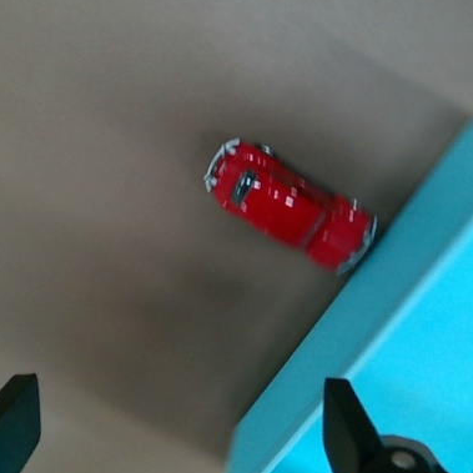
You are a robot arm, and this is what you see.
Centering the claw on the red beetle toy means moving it 7.7 cm right and 3.8 cm up.
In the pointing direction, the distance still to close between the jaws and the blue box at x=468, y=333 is 17.6 cm.
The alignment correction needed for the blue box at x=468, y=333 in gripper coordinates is 19.4 cm right and 4.8 cm down.
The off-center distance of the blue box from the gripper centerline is 19.4 cm right.
